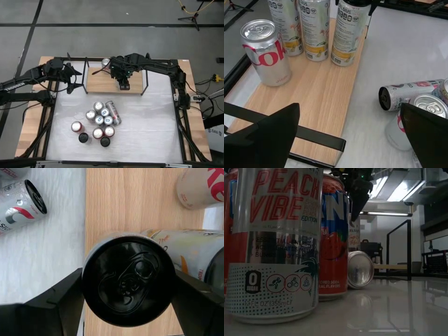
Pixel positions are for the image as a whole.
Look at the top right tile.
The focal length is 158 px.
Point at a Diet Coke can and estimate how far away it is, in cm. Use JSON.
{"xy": [268, 51], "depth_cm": 25.6}
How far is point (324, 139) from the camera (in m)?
0.14
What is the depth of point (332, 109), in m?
0.30
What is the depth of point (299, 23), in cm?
33.2
